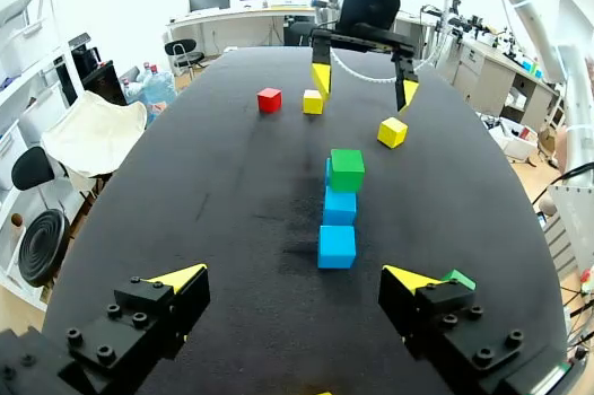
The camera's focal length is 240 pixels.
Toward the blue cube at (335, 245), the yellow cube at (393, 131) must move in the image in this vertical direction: down.
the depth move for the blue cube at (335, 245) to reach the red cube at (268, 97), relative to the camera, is farther
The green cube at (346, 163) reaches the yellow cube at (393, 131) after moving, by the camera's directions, 9.1 cm right, 5.3 cm up and 8.7 cm forward.
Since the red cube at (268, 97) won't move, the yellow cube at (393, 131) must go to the left in the image to meet it.
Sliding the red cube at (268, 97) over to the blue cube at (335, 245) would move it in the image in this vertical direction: down.
